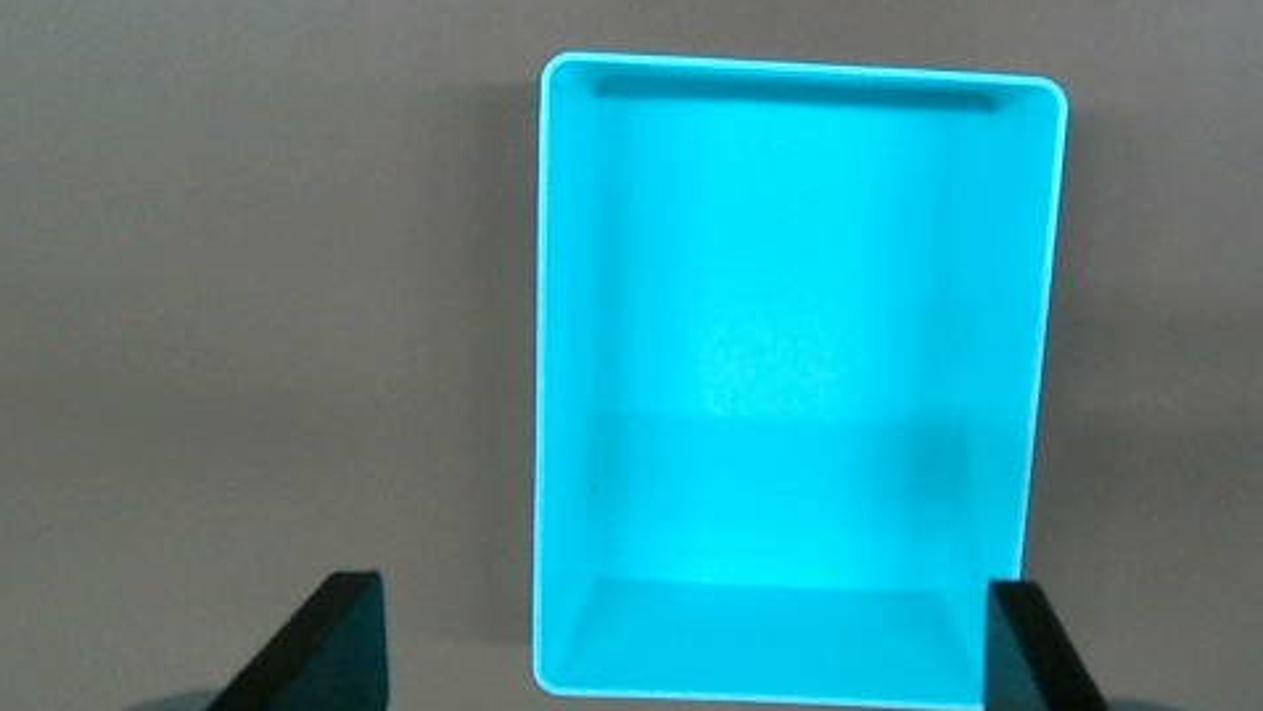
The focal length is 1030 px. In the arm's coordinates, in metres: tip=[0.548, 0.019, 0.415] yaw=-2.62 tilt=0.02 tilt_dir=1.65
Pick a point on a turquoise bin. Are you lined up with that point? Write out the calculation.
Turquoise bin: pixel (793, 257)
Where the gripper would land: (741, 245)
Error right in the image ~ 0.027 m
Error up in the image ~ -0.007 m
Image right, in the arm's axes = (cos(yaw), sin(yaw)) = (cos(-2.62), sin(-2.62)) = (-0.867, -0.498)
Image up, in the arm's axes = (-sin(yaw), cos(yaw)) = (0.498, -0.867)
Move = error right * image right + error up * image up = 0.027 * (-0.867, -0.498) + (-0.007) * (0.498, -0.867) = (-0.027, -0.007) m
New position = tip + move = (0.548, 0.019) + (-0.027, -0.007) = (0.521, 0.012) m
Distance to move = sqrt((-0.027)**2 + (-0.007)**2) = 0.028 m
Lined up (within 0.02 m)? 0.028 >= 0.02, so no
